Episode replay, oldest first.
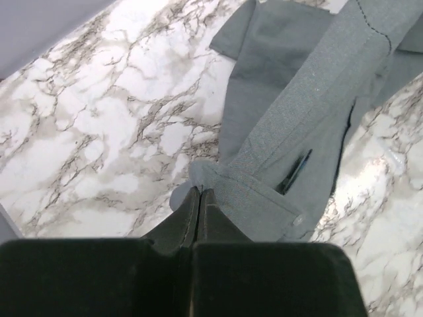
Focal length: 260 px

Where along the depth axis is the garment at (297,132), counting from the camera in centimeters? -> 18.1 cm
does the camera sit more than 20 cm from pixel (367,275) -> Yep
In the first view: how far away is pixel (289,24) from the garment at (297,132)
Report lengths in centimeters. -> 32.5 cm
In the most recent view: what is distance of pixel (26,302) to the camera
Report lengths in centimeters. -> 3.0 cm
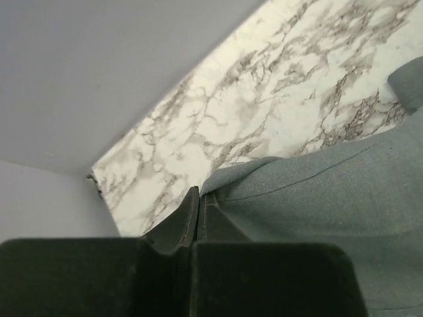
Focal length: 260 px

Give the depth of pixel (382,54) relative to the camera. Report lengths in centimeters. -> 40.1 cm
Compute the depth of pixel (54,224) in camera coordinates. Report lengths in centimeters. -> 45.4 cm
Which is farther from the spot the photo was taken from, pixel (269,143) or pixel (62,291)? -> Pixel (269,143)
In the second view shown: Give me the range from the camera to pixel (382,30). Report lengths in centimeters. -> 41.0 cm
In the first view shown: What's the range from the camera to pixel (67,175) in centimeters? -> 39.2 cm
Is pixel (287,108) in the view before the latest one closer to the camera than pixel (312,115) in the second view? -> Yep
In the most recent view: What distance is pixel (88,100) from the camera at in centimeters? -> 47.7 cm
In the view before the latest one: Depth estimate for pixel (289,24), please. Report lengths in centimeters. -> 42.3 cm
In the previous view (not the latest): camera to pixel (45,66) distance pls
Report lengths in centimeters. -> 41.9 cm
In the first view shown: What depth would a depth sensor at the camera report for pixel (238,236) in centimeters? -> 8.2 cm
